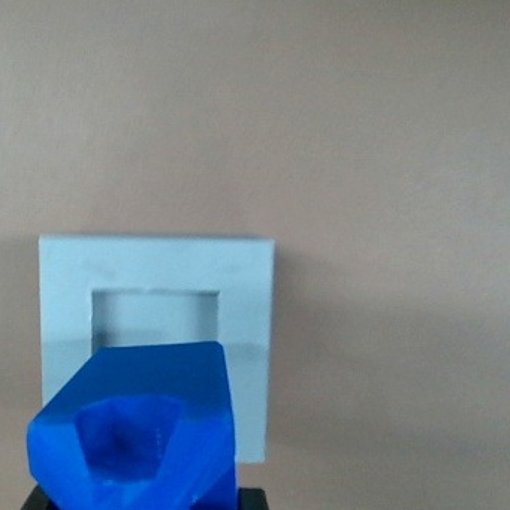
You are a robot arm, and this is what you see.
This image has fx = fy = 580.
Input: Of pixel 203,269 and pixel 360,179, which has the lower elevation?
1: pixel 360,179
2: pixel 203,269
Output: 1
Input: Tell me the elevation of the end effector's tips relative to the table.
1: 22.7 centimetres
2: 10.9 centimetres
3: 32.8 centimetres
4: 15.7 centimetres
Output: 4
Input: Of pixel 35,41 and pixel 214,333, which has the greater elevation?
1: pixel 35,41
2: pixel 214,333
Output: 2
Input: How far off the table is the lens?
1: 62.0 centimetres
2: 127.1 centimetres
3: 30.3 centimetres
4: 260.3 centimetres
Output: 3
